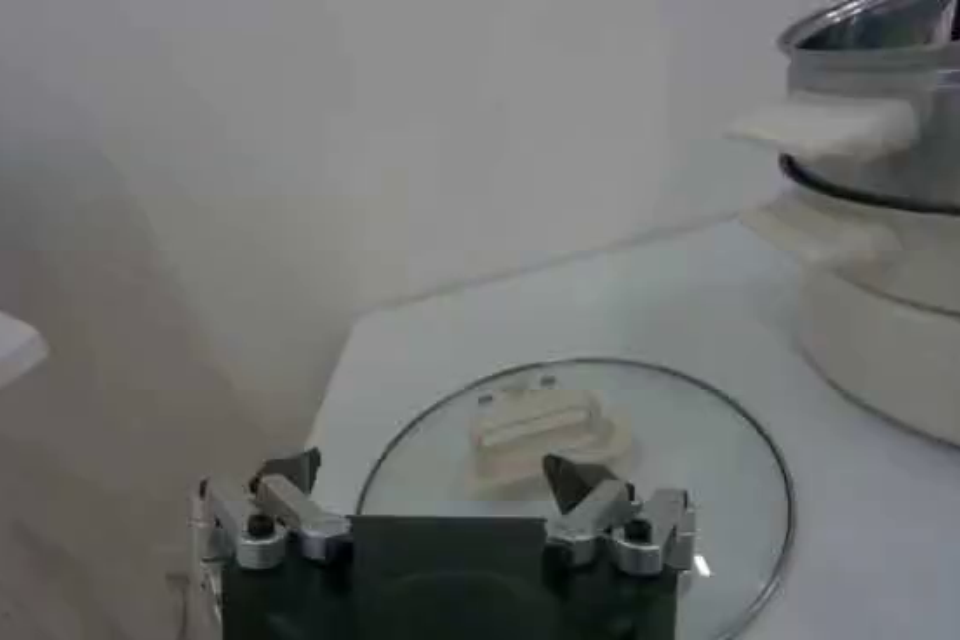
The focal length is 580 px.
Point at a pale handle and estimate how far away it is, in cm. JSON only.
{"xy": [832, 239], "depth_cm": 30.2}
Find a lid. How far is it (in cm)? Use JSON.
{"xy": [705, 449], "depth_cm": 37.8}
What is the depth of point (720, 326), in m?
0.483
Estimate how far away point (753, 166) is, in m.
0.616
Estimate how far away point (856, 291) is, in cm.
33.0
